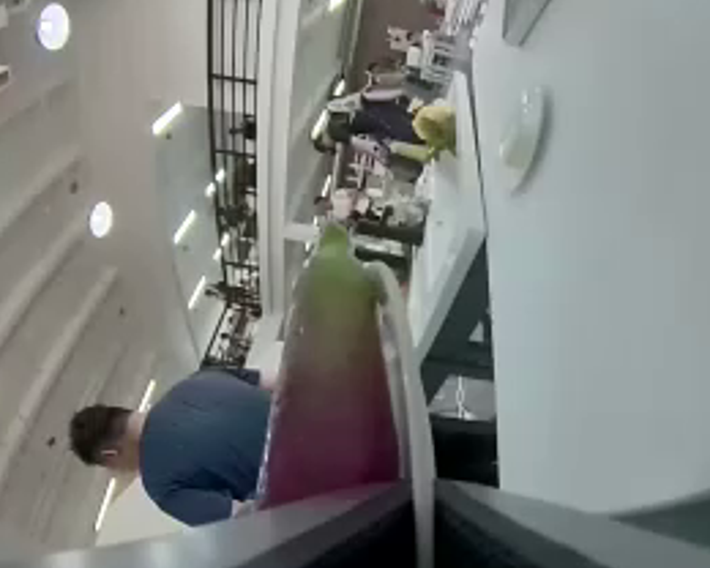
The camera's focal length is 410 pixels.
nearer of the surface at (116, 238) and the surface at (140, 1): the surface at (140, 1)
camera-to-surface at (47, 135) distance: 4.81 m
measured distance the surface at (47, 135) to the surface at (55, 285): 2.08 m
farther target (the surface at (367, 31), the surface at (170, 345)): the surface at (170, 345)
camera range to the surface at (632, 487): 0.22 m
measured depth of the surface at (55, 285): 5.48 m
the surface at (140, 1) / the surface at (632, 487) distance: 6.84 m
